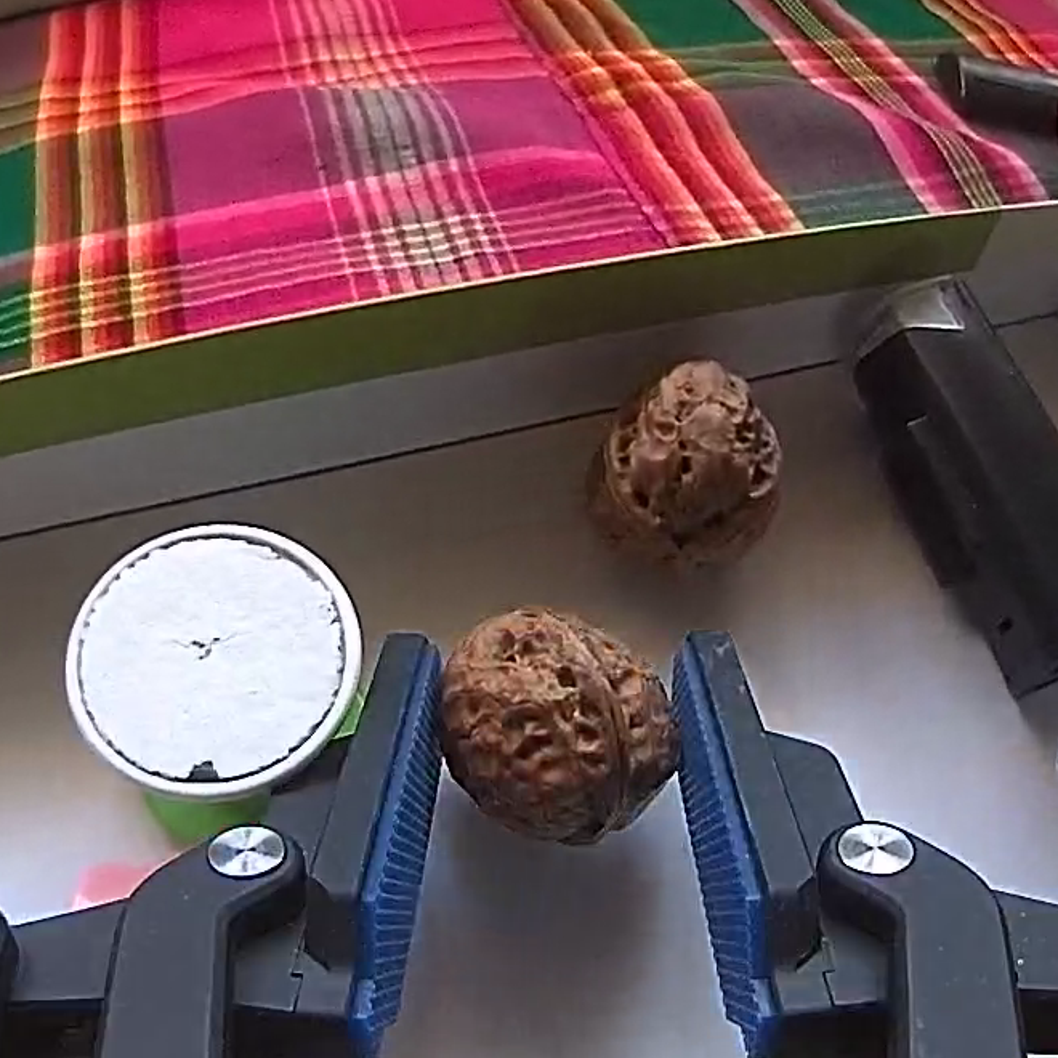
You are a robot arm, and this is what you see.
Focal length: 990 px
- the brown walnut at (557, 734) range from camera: 10.3 centimeters
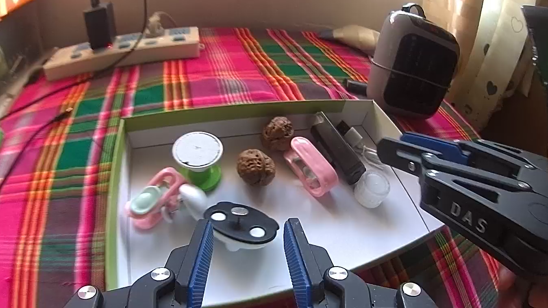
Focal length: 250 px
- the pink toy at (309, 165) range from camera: 17.9 centimeters
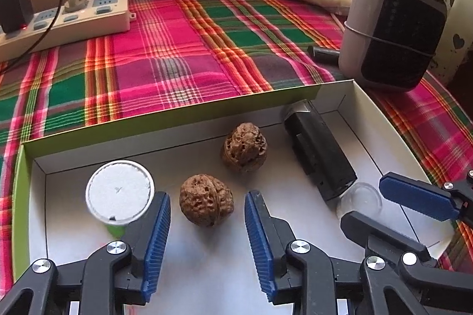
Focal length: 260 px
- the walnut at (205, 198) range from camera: 12.3 centimeters
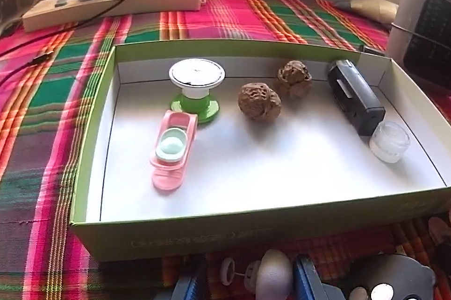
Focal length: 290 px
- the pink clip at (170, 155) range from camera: 13.3 centimeters
